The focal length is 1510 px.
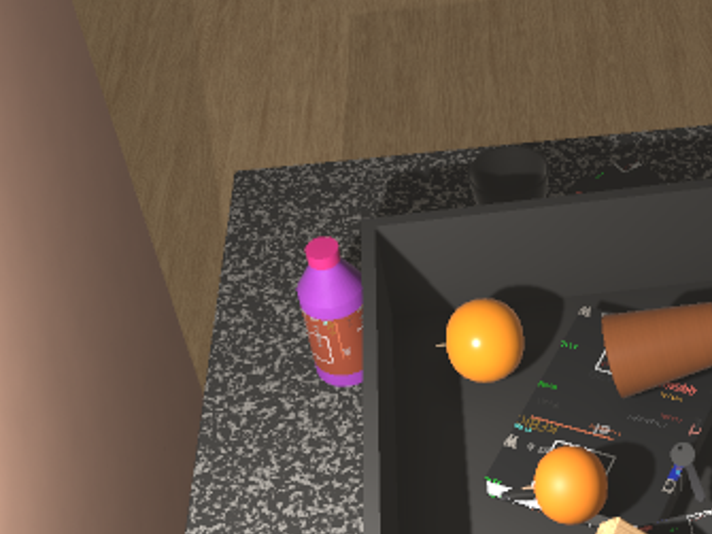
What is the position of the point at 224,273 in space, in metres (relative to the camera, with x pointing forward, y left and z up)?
(1.578, 0.136, -0.007)

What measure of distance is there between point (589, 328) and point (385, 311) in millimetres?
191

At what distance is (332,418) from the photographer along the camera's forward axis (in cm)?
140.3

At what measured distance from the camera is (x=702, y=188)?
1.379 metres

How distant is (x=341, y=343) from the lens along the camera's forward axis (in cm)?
139.3

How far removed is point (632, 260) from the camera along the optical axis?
1.438m

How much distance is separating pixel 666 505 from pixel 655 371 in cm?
11.8

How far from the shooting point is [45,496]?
1.344 meters

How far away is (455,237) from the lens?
1.418 metres

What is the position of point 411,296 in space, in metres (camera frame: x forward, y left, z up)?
(1.469, -0.054, -0.029)

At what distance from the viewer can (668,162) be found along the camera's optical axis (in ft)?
5.250

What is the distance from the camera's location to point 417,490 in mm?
1319
